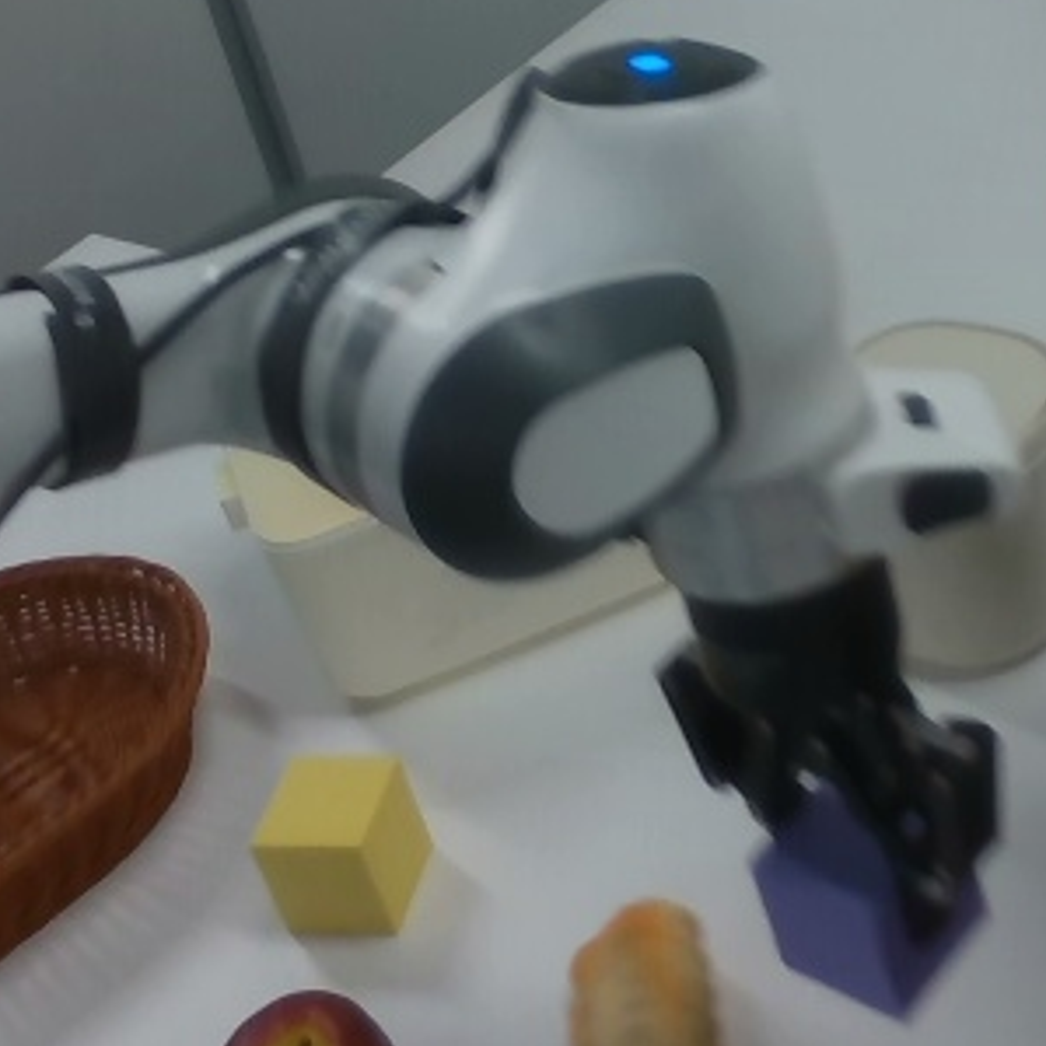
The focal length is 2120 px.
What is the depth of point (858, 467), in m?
0.682
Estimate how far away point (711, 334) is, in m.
0.631
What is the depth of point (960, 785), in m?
0.721
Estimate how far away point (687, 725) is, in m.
0.814
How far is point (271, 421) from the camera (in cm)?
66.8
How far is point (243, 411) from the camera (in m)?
0.681
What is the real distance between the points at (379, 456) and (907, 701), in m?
0.237
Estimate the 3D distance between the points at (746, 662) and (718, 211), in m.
0.174
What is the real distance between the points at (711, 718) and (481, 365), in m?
0.266
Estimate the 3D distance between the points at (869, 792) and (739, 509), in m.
0.140
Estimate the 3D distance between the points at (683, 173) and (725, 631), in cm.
17.6
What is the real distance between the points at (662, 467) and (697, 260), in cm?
6.2
